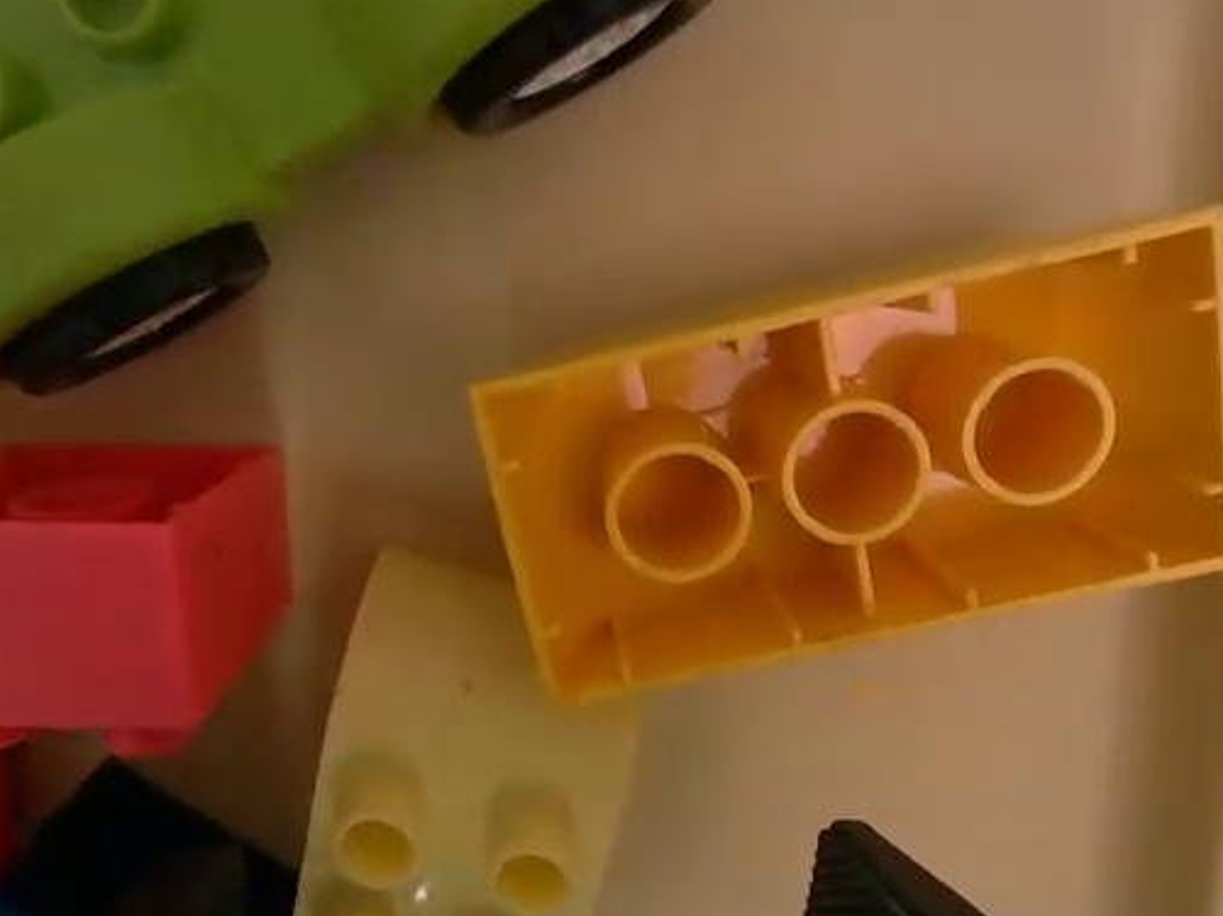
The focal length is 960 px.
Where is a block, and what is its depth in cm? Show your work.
Position in the image: (775, 482)
Edges: (845, 293), (916, 627)
Apparent size = sqrt((916 - 845)^2 + (627 - 293)^2) = 341 px
Real size ≈ 3.2 cm
Distance = focal length * real size / apparent size = 960 * 3.2 / 341 = 9.0 cm
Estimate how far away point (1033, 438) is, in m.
0.089
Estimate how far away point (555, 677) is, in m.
0.093
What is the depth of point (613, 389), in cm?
9.2
